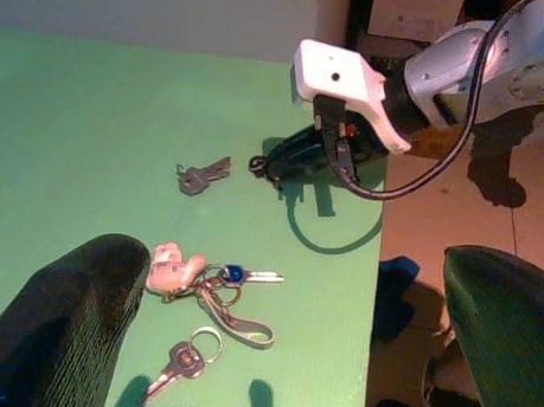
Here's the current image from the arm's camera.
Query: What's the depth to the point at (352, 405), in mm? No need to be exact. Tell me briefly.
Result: Close to 302 mm.
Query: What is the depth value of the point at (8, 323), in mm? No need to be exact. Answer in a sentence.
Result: It's 64 mm away.
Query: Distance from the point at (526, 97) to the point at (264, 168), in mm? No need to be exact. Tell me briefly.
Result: Around 198 mm.
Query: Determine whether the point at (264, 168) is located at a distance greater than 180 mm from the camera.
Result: Yes.
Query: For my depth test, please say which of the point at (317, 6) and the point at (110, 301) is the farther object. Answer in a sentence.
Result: The point at (317, 6) is further.
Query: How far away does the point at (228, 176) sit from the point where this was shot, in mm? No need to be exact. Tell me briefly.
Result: Estimated at 406 mm.
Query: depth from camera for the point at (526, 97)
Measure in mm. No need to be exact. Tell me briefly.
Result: Roughly 301 mm.
